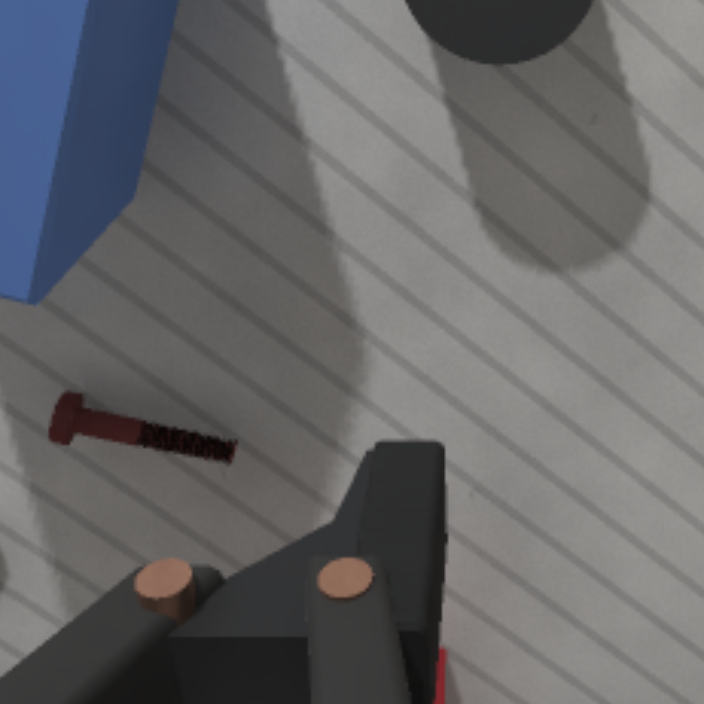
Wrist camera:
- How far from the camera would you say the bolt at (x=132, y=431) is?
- About 27.0 cm
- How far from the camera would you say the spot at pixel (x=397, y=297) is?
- About 26.1 cm
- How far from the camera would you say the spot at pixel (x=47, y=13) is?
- About 17.8 cm
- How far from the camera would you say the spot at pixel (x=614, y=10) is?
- About 22.9 cm
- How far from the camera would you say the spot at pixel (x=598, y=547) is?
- About 28.4 cm
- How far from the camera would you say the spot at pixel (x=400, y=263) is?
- About 25.7 cm
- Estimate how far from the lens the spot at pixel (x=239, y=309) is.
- About 26.5 cm
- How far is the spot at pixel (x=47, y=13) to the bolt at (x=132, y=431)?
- About 11.4 cm
